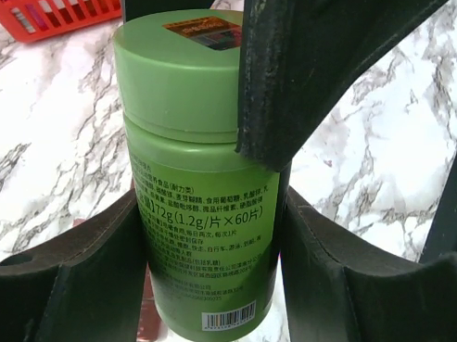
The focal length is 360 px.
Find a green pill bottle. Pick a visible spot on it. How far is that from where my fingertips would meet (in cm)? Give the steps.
Where the fingertips would meet: at (215, 193), depth ≈ 14.9 cm
Green pill bottle: at (211, 208), depth ≈ 9.4 cm
Forward = object depth − fingertip depth = 9.4 − 14.9 = -5.5 cm
Right of the fingertips ≈ 0.1 cm
Down from the fingertips ≈ -0.3 cm
Straight-line distance = √(forward² + right² + down²) = √((-5.5)² + 0.1² + (-0.3)²) = 5.5 cm
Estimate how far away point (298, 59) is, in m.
0.07
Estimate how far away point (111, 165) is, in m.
0.35
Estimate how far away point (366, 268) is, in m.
0.07
